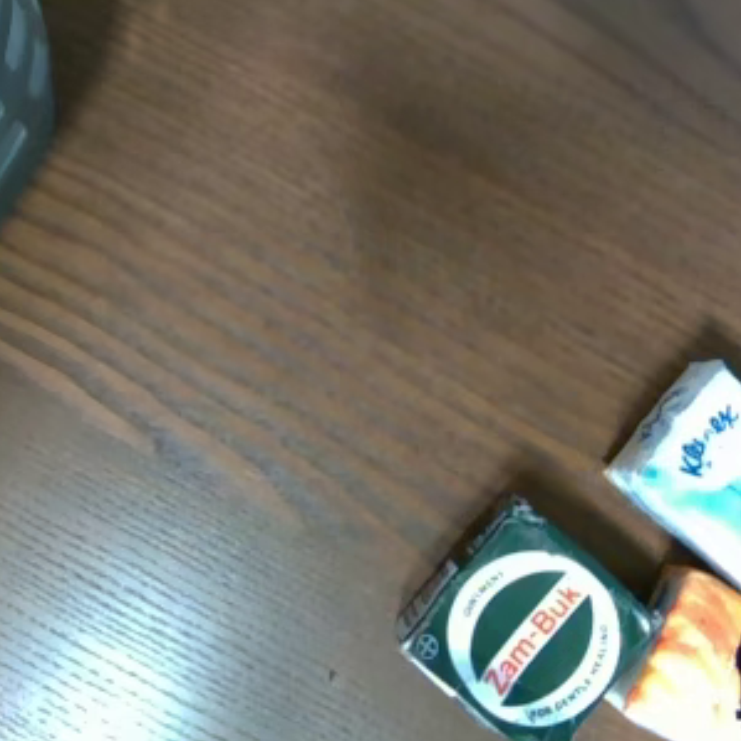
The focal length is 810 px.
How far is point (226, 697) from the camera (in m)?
0.283
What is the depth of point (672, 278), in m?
0.290
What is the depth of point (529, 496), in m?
0.287
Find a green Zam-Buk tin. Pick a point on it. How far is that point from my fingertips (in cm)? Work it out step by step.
Where the fingertips would meet: pixel (337, 649), depth: about 9.5 cm
Green Zam-Buk tin: pixel (524, 630), depth: about 26.0 cm
Forward = object depth - fingertip depth = 26.0 - 9.5 = 16.5 cm
Right of the fingertips: about 5.9 cm
Down from the fingertips: about 5.3 cm
Total distance = sqrt(forward^2 + right^2 + down^2) = sqrt(16.5^2 + 5.9^2 + 5.3^2) = 18.3 cm
